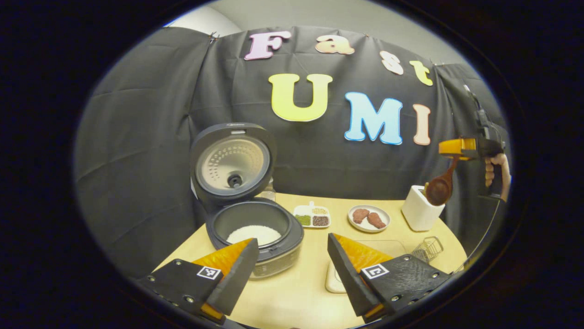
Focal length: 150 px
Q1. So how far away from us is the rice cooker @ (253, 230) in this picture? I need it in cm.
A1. 43.7 centimetres.

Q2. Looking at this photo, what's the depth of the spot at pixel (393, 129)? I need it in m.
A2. 0.698 metres.

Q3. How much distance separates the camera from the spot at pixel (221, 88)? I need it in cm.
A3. 75.4 centimetres.

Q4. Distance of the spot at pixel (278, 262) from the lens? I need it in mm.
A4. 269 millimetres.

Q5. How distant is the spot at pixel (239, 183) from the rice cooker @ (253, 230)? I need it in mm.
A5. 188 millimetres.

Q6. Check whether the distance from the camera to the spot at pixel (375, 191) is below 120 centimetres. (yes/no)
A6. Yes.

